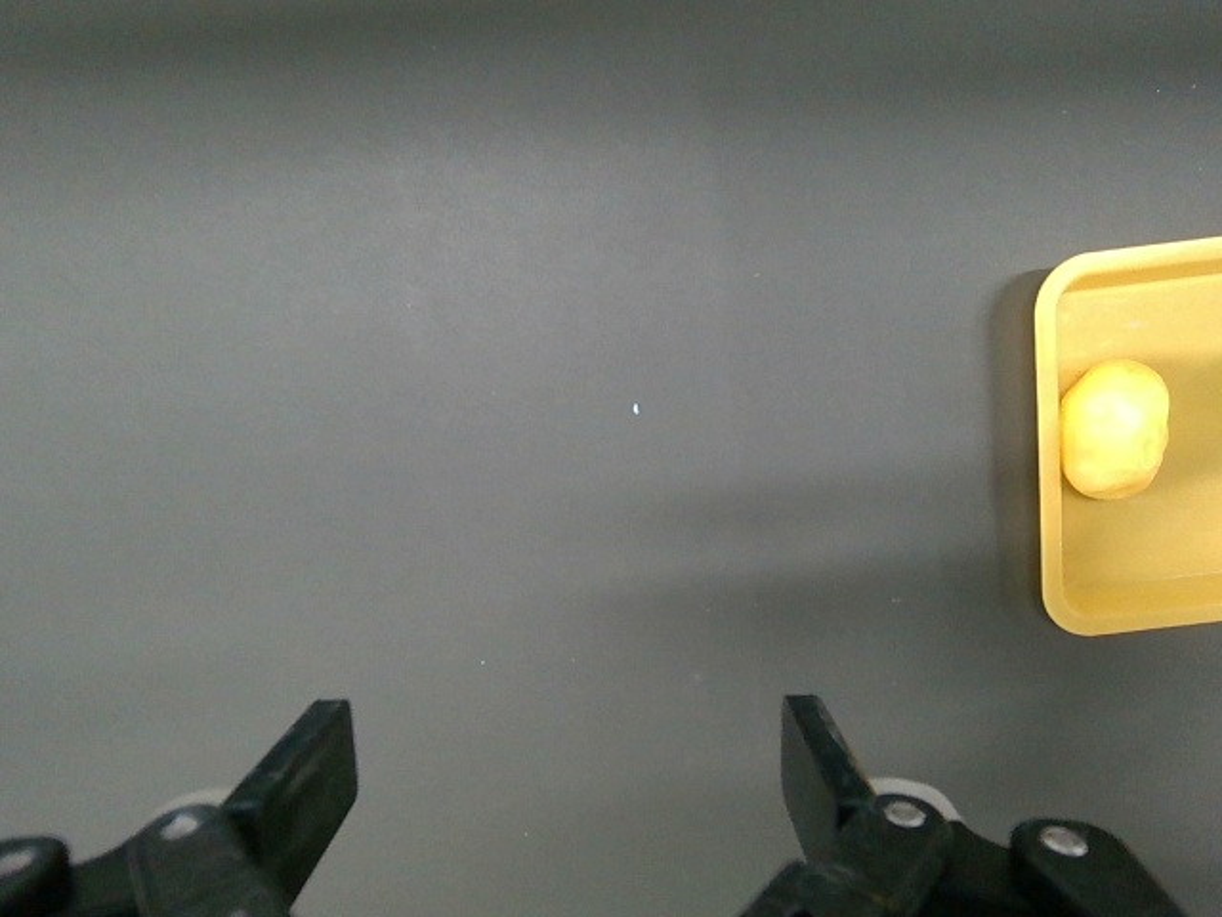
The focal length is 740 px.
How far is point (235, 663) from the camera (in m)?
0.554
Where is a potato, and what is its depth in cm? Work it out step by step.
Position in the image: (1114, 411)
Endpoints: (1114, 360), (1114, 499)
Apparent size = 499 - 360 = 139 px
Real size: about 9.3 cm
Depth = focal length * real size / apparent size = 740 * 9.3 / 139 = 49.5 cm
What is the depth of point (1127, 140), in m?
0.496
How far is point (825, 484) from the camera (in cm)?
53.3
